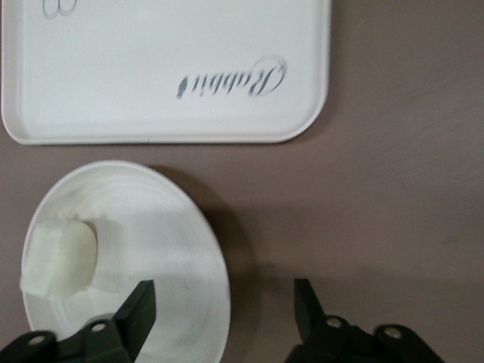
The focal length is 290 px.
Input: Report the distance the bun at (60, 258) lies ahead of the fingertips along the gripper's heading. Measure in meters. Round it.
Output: 0.07 m
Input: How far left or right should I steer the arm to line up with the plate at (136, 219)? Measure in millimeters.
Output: left by 78 mm
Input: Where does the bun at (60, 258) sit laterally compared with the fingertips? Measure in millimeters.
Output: left by 135 mm
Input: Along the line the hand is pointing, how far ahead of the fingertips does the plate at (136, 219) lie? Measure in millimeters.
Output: 84 mm
